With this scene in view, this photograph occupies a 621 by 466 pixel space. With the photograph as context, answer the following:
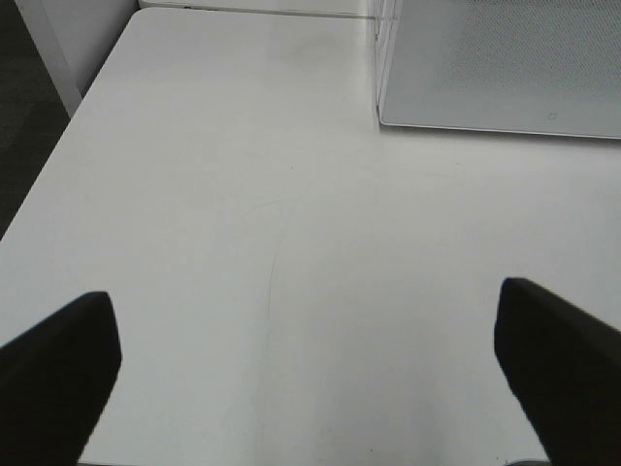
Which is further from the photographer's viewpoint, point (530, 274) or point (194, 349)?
point (530, 274)

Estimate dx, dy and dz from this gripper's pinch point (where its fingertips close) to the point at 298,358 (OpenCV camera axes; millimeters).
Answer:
(-8, 83, 256)

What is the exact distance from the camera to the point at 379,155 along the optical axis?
52.2 cm

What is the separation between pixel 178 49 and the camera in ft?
2.114

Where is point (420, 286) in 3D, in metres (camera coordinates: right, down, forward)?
(0.098, 0.066, 0.420)

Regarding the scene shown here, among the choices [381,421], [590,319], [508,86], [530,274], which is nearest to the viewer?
[590,319]

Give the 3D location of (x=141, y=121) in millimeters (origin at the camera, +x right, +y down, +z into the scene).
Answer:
(-192, -103, 552)

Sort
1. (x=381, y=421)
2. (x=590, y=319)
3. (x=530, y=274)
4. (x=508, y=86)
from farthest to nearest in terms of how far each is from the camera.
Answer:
(x=508, y=86), (x=530, y=274), (x=381, y=421), (x=590, y=319)

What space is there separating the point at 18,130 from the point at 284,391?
1.642m

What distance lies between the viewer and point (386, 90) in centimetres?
49.6

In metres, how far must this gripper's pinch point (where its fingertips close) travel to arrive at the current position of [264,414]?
0.258

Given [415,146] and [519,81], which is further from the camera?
[415,146]

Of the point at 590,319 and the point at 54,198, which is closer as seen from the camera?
the point at 590,319

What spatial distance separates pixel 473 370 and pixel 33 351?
34.9 cm

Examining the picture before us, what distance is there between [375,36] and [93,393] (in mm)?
626

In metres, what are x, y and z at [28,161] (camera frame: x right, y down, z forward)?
(-0.891, -0.160, 1.538)

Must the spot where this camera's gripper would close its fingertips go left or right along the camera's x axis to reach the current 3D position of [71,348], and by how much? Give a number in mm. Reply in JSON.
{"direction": "left", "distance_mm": 49}

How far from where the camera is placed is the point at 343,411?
35.2cm

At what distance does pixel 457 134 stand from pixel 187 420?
401mm

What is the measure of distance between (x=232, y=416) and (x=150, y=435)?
0.188ft

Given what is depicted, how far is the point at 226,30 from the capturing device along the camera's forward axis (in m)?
0.678

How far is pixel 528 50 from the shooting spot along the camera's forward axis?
1.483 feet

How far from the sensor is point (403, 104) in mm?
505

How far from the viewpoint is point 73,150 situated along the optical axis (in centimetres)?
51.9

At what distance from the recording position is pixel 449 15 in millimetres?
426

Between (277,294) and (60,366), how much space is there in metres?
0.319

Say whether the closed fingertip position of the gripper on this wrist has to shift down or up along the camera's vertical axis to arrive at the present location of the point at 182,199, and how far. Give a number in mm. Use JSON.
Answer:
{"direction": "up", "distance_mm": 44}
